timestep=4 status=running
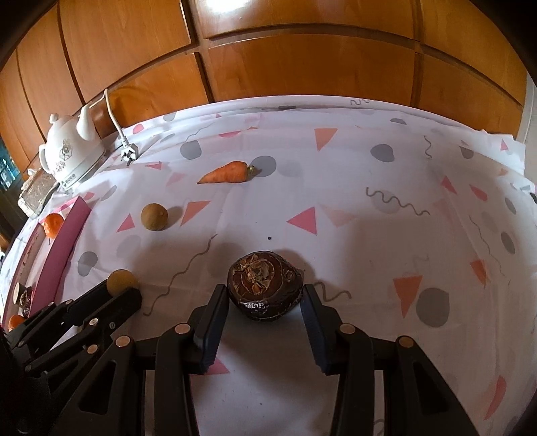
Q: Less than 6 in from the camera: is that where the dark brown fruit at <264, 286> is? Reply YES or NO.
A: YES
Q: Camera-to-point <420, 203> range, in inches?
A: 6.0 in
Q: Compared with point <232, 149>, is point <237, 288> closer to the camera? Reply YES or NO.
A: YES
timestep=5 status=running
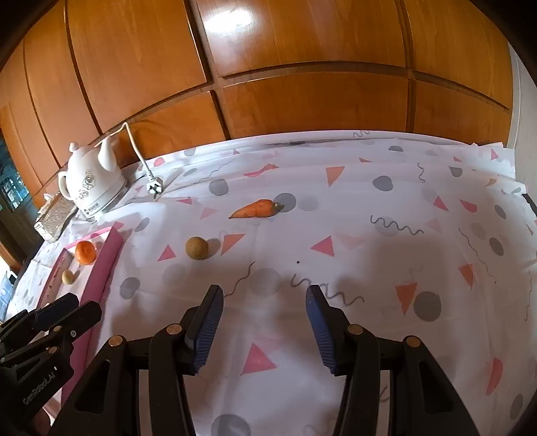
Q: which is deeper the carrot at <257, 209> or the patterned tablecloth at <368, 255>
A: the carrot
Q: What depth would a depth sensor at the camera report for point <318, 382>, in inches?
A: 4.5 in
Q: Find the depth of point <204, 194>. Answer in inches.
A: 11.7 in
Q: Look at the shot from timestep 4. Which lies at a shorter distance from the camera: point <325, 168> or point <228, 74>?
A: point <325, 168>
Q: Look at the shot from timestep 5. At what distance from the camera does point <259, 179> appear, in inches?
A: 10.7 in
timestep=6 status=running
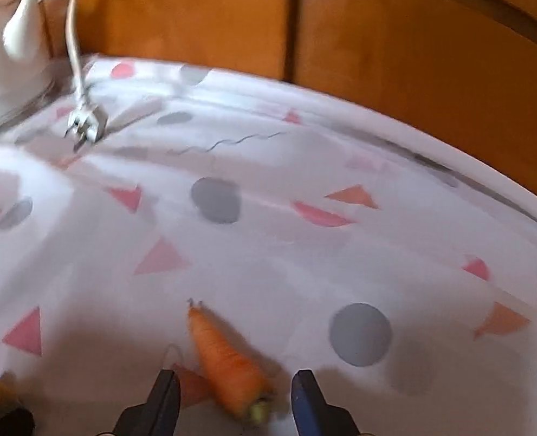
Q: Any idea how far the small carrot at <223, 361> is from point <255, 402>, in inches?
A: 0.8 in
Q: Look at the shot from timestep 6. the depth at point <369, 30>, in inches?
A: 9.2 in
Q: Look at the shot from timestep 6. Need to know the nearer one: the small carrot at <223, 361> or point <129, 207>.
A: the small carrot at <223, 361>
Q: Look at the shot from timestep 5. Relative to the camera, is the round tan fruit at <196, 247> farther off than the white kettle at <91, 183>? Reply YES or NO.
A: NO
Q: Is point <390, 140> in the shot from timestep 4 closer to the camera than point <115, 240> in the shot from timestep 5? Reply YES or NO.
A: YES
